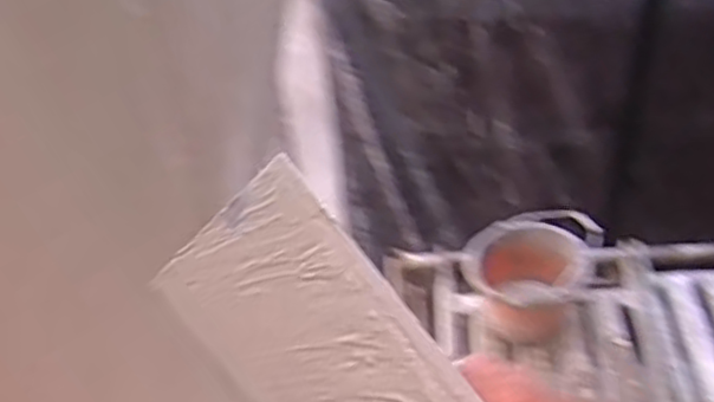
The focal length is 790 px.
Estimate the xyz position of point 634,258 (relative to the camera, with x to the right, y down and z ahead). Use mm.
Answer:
(742, 153, 2045)

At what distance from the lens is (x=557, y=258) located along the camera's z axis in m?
1.88

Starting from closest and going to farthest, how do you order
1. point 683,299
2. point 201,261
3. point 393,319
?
1. point 393,319
2. point 201,261
3. point 683,299

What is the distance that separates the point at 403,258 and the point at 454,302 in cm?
20.2

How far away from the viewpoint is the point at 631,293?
1.97 m

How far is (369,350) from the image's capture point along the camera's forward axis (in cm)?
36.2

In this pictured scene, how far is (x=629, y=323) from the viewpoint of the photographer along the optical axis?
186.6 centimetres

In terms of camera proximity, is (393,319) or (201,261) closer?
(393,319)

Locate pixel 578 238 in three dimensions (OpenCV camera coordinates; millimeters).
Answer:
(525, 89, 1832)

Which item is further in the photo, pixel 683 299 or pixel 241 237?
pixel 683 299

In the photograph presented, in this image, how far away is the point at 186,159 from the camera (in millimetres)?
869

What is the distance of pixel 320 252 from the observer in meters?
0.37

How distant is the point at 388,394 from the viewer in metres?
0.36

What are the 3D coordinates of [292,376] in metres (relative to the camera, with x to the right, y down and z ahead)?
(-0.030, 0.085, 0.381)

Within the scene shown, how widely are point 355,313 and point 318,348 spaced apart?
26 mm

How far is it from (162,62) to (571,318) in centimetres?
137.5

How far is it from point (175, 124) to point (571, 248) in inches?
48.44

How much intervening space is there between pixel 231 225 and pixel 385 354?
9.5cm

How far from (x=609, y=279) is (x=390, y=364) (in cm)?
182.5

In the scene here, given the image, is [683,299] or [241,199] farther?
[683,299]

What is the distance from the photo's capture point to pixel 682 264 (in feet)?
6.66

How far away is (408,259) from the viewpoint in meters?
2.15

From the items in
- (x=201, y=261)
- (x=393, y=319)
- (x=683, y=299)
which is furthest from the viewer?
(x=683, y=299)
